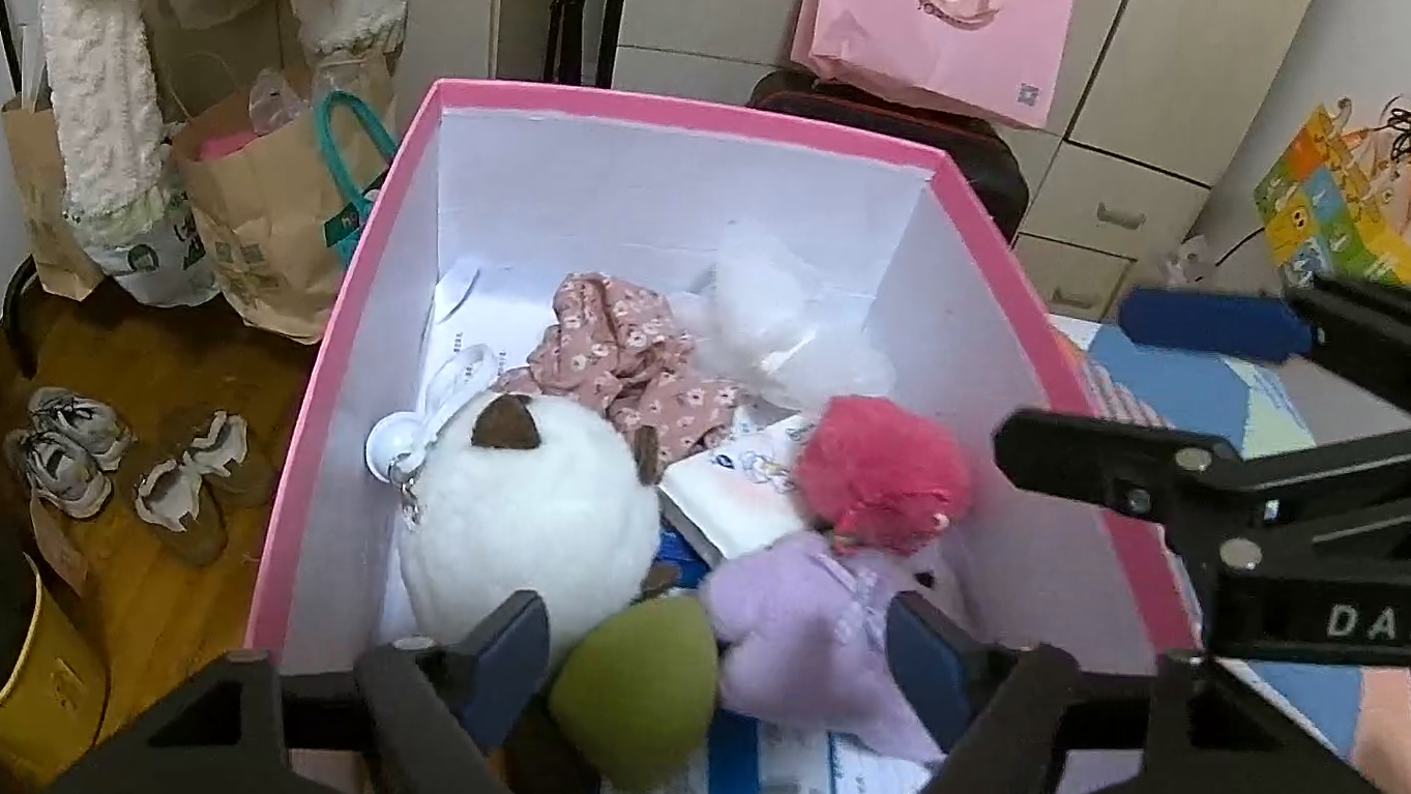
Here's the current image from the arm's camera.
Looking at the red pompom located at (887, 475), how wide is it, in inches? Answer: 2.2 inches
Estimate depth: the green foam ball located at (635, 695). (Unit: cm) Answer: 18.3 centimeters
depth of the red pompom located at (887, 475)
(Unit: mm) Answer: 229 millimeters
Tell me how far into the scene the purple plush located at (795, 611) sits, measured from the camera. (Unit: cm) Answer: 20.3 centimeters
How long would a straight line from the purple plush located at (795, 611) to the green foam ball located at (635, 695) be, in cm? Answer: 4.9 centimeters
